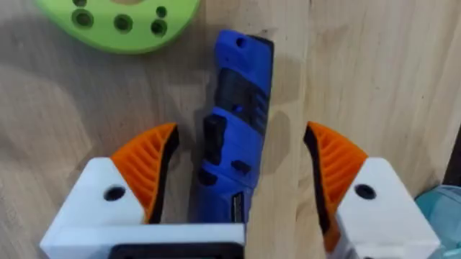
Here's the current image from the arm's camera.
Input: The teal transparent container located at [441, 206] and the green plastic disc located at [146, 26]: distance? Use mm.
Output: 463
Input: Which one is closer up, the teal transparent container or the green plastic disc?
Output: green plastic disc
